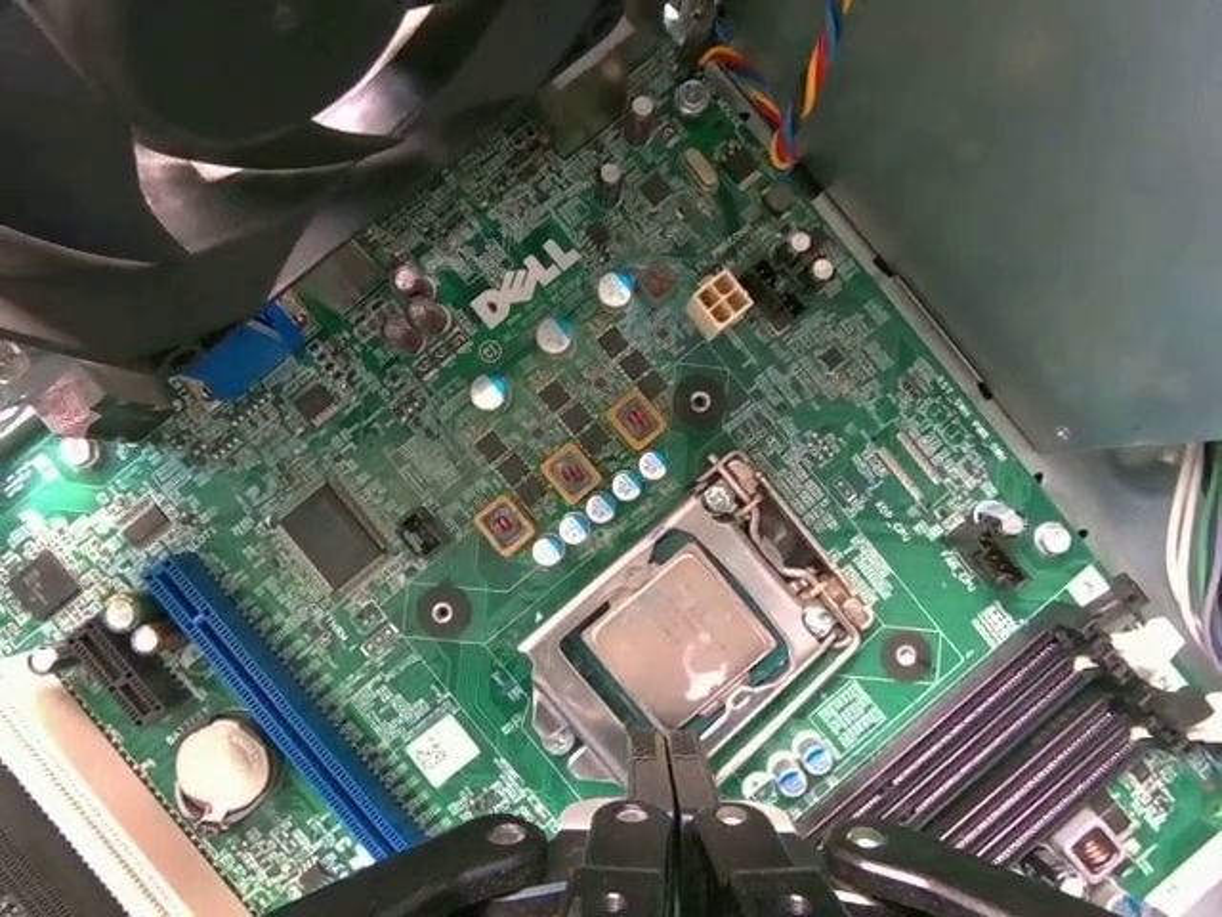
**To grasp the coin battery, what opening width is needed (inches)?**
0.9 in

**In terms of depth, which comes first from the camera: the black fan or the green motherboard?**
the black fan

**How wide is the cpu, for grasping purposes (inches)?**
1.2 in

